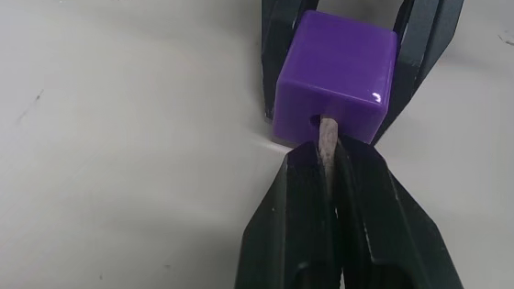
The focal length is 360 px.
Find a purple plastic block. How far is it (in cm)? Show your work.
Position in the image: (337, 70)
Opposite edges: (281, 72), (389, 95)
Apparent size = sqrt((389 - 281)^2 + (95 - 72)^2) = 110 px
Actual size: about 2.8 cm
Distance from the camera = focal length * actual size / apparent size = 360 * 2.8 / 110 = 9.2 cm
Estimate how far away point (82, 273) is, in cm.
8.4
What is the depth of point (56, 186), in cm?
9.2
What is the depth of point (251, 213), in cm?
9.6
